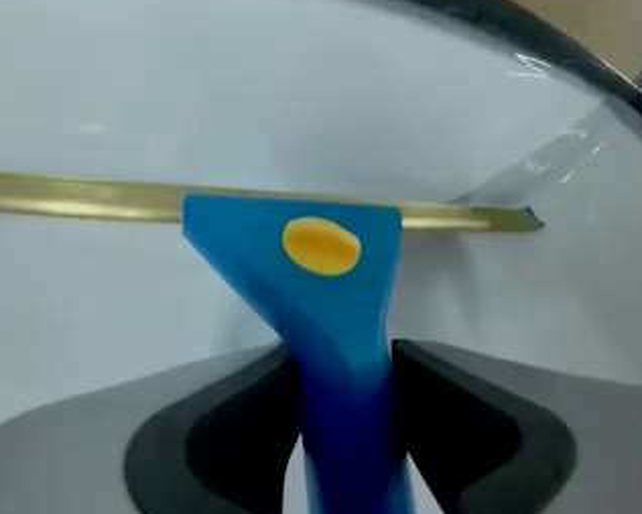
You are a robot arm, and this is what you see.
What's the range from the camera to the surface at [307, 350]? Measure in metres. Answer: about 0.095 m
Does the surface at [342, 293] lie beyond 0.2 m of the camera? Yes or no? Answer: no
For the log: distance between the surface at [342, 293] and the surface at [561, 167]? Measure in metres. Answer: about 0.182 m
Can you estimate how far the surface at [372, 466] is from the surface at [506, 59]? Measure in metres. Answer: about 0.159 m
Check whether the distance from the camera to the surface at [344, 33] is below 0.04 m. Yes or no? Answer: no
